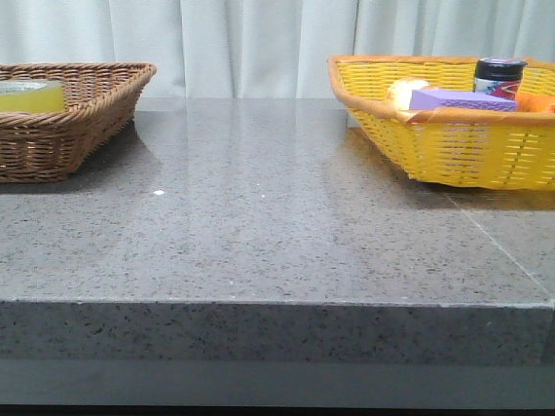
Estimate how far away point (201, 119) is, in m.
0.847
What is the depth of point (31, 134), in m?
0.368
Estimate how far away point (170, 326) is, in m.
0.257
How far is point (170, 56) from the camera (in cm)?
81.2
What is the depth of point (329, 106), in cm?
83.3
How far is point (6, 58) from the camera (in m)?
0.818
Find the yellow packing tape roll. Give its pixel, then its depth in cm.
(0, 95), 52.6 cm
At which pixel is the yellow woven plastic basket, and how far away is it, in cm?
(485, 149), 34.1 cm
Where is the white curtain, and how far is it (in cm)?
(196, 49), 79.8 cm
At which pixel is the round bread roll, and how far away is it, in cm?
(399, 94), 58.7 cm
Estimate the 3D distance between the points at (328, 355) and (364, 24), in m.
0.681
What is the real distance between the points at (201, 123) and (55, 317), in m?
0.642
